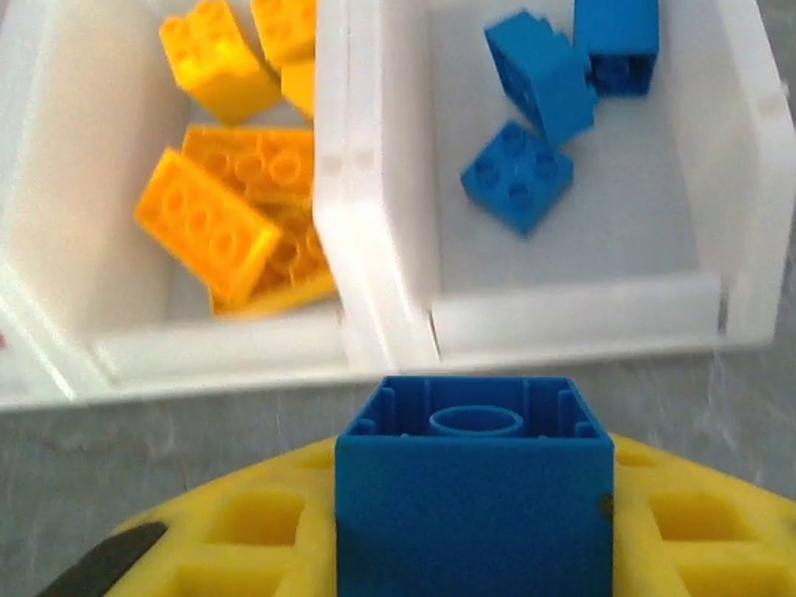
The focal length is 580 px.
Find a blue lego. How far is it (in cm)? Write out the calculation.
Pixel: (473, 481)
Edges: (335, 490), (612, 490)
Size in pixels = 612 - 335 = 277 px
Real size ≈ 3.3 cm
Depth = focal length · real size / size in pixels = 580 · 3.3 / 277 = 6.9 cm
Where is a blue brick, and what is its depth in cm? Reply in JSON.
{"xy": [541, 71], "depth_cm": 19.8}
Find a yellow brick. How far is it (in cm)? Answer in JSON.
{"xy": [192, 213], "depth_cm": 21.7}
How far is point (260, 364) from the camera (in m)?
0.197
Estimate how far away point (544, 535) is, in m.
0.068
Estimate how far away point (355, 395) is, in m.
0.225
